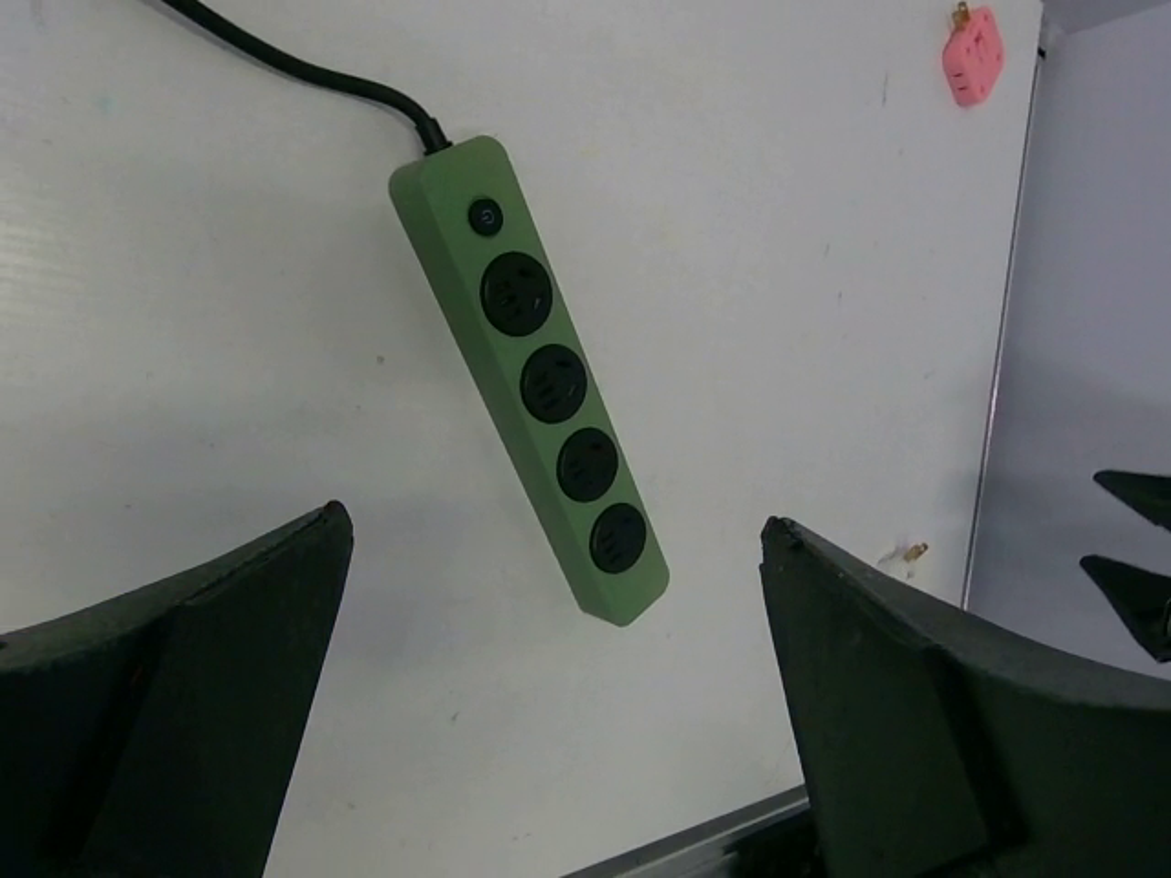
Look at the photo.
To reach the small pink adapter, the power strip would have to move horizontally in the image, toward the right.
toward the small pink adapter, the camera-relative depth direction for the power strip: farther
Considering only the image's vertical axis, the way the small pink adapter lies from the power strip is up.
